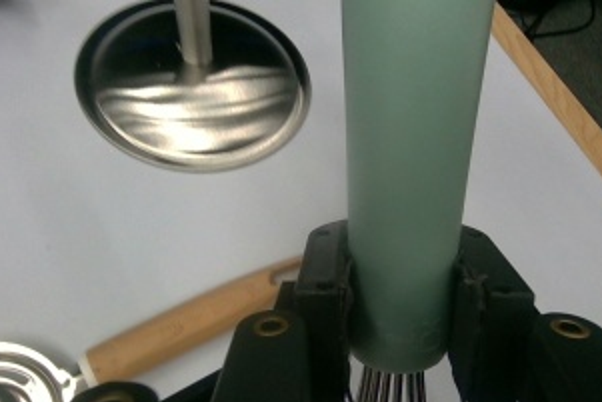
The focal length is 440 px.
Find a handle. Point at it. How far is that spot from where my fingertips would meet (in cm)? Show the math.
Where the fingertips would meet: at (385, 264), depth ≈ 11.2 cm
Handle: at (145, 347), depth ≈ 20.2 cm
Ahead = object depth - fingertip depth = 20.2 - 11.2 = 9.0 cm
Right of the fingertips ≈ -10.5 cm
Down from the fingertips ≈ 4.4 cm
Straight-line distance = √(ahead² + right² + down²) = √(9.0² + (-10.5)² + 4.4²) = 14.5 cm
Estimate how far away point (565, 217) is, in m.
0.318
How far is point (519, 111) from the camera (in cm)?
35.0
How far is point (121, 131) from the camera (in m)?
0.259
